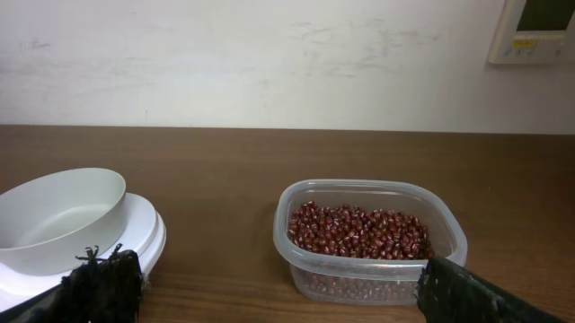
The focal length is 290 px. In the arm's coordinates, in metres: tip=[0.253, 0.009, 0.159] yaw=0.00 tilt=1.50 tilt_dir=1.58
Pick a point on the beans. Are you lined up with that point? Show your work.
Beans: pixel (360, 234)
Going straight down, the gripper lands: below the image
Offset right in the image ≈ 0.068 m
Offset up in the image ≈ 0.144 m
Image right, in the arm's axes = (cos(yaw), sin(yaw)) = (cos(0.00), sin(0.00)) = (1.000, 0.000)
Image up, in the arm's axes = (-sin(yaw), cos(yaw)) = (0.000, 1.000)
Move = offset right · image right + offset up · image up = 0.068 · (1.000, 0.000) + 0.144 · (0.000, 1.000) = (0.068, 0.144) m
Target = tip + move = (0.253, 0.009) + (0.068, 0.144) = (0.321, 0.153) m
Length of the move = √(0.068² + 0.144²) = 0.159 m
Lined up (within 0.02 m)? 0.159 ≥ 0.02, so no
